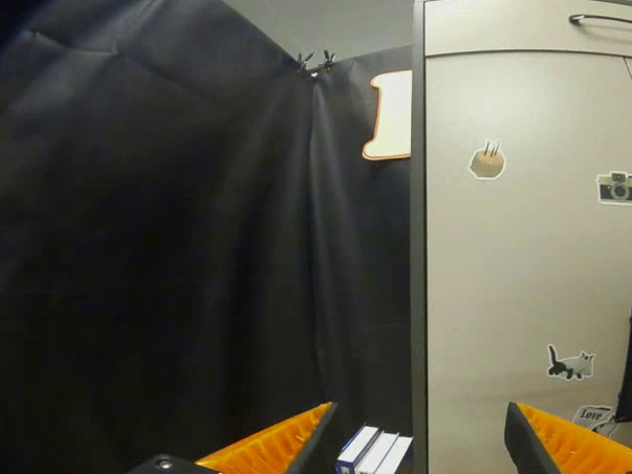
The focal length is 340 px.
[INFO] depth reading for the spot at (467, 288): 12in
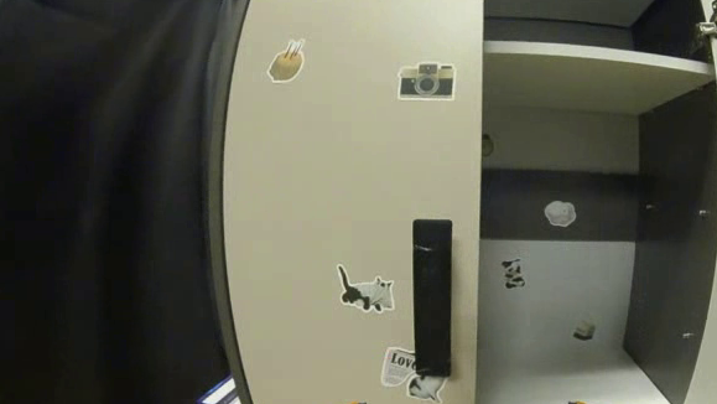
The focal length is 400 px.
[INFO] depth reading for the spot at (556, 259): 22in
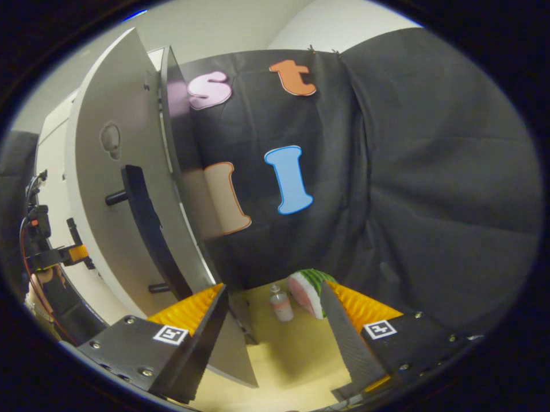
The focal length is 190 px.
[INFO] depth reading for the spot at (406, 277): 27in
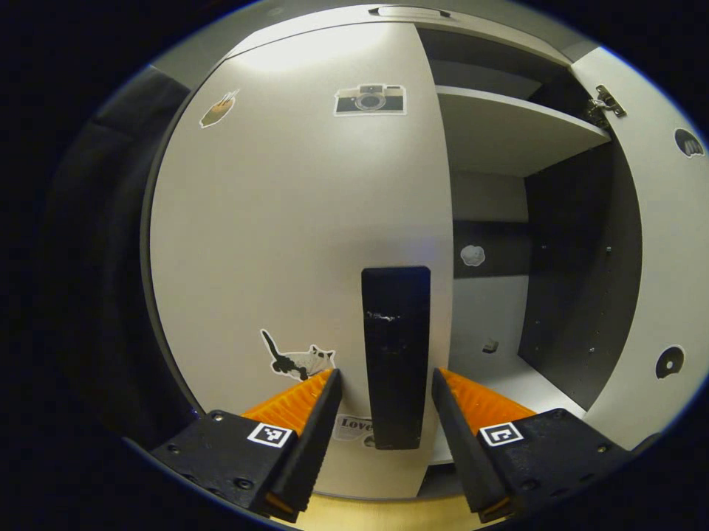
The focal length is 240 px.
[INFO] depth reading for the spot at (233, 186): 6in
